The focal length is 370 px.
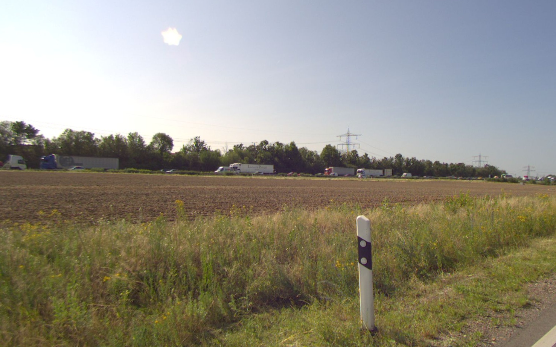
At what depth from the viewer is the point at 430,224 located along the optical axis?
26.1ft

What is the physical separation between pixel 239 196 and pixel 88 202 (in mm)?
6189

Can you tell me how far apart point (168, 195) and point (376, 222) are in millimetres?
10185

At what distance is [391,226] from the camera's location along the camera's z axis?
8.55 metres

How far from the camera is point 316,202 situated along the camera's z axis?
1533 cm

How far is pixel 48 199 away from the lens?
42.5 ft

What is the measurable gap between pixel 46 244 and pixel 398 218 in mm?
6974

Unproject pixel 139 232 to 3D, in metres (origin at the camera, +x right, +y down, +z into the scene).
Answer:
(-2.04, 0.84, 5.61)

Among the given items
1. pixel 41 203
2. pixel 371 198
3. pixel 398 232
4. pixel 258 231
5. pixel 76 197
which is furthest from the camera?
pixel 371 198

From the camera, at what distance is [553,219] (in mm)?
11572

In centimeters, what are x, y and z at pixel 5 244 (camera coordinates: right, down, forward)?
(-345, 86, 484)

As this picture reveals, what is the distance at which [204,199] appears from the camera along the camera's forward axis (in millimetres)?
14689

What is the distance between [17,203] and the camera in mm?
11372

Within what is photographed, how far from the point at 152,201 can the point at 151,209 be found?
1.86m

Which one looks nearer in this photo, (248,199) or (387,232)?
(387,232)

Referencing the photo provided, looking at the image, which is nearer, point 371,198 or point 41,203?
point 41,203

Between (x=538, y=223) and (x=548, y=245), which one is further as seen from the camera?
(x=538, y=223)

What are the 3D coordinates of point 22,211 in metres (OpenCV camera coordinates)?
(-6.69, 0.95, 10.02)

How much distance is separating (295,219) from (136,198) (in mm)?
8774

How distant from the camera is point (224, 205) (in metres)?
12.9

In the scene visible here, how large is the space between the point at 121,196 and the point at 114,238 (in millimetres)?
10479

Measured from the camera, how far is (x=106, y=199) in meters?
13.5

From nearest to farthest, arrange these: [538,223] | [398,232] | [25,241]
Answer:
[25,241] < [398,232] < [538,223]
